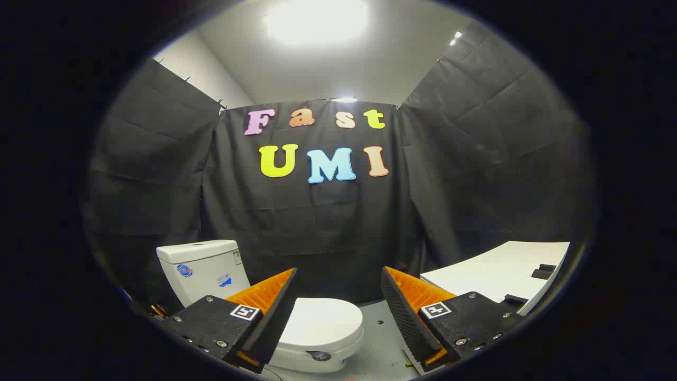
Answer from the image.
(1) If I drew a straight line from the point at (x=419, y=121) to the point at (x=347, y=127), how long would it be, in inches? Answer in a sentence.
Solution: The direct distance between the point at (x=419, y=121) and the point at (x=347, y=127) works out to 27.8 in.
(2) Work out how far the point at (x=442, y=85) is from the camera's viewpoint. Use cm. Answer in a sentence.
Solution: Along the camera's viewing axis, the point at (x=442, y=85) is 87.0 cm out.
